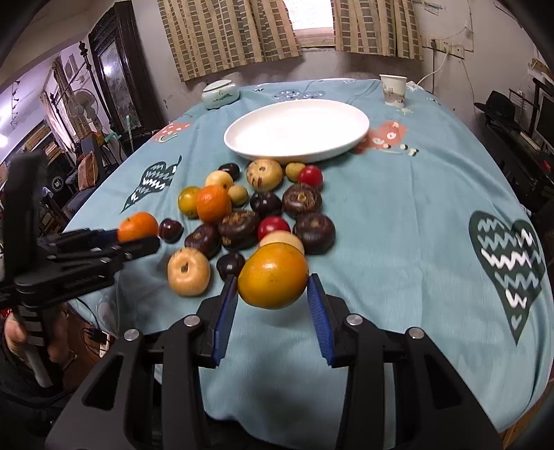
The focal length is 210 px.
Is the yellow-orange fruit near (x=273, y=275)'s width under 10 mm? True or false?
false
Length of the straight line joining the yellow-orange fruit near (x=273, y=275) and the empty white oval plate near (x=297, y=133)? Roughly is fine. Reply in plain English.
Approximately 321 mm.
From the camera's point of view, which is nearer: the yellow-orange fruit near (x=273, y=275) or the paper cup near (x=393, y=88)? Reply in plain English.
Closer: the yellow-orange fruit
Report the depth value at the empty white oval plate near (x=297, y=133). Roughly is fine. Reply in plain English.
359 mm, roughly.
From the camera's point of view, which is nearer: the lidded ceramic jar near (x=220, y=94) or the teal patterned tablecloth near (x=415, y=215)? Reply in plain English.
That would be the teal patterned tablecloth.
